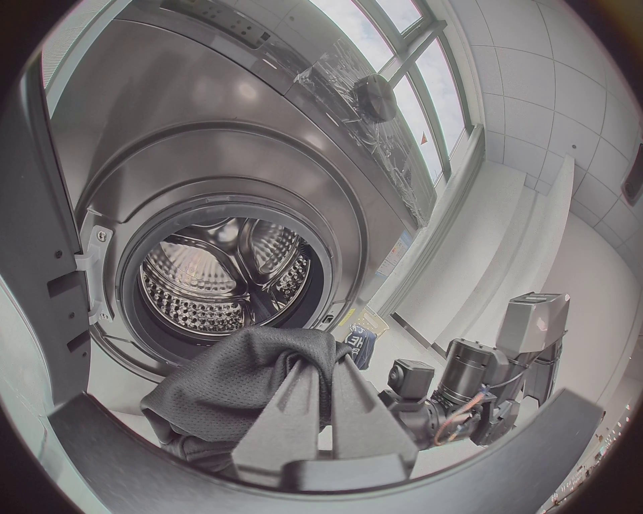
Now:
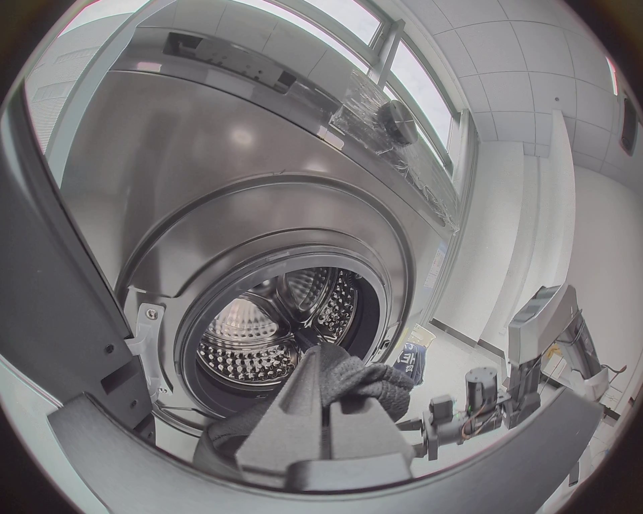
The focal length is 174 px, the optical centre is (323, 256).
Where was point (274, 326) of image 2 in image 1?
[232, 284]
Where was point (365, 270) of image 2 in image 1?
[311, 236]
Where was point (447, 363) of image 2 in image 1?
[398, 357]
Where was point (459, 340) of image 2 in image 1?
[415, 339]
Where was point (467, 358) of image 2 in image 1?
[418, 357]
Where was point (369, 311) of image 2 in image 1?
[315, 280]
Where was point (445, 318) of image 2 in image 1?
[406, 315]
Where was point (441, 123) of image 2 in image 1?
[452, 131]
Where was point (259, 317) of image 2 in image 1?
[219, 272]
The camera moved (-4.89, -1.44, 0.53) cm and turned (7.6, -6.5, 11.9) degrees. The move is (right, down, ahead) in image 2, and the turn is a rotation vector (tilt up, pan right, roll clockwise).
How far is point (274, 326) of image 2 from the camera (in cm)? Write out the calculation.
In image 1: (232, 284)
Lens distortion: too large to triangulate
Depth by eye: about 51.7 cm
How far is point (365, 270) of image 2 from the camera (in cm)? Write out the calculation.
In image 1: (311, 236)
Lens distortion: small
With the camera's turn undone = (311, 236) rotated by (-7.6, 6.5, -11.9) degrees = (329, 260)
Parallax in x = 329 - 365 = -36 px
Pixels from centre = 329 - 323 = 6 px
Depth = (focal length * move right - pixels from centre * move ahead) / parallax = (174 * (-4.89) - 6 * 0.53) / (-36) = (-850.86 - 3.18) / (-36) = -854.04 / (-36) = 23.7 cm
